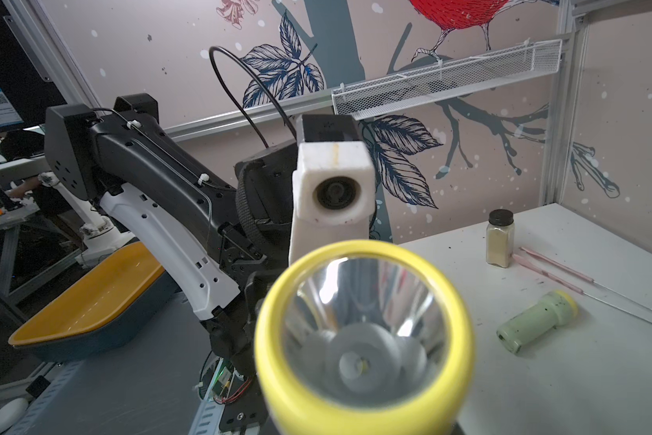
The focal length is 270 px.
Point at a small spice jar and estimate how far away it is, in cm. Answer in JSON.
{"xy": [500, 230], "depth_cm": 51.0}
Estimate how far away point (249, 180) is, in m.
0.205
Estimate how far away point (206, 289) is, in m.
0.362
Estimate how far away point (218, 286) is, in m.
0.372
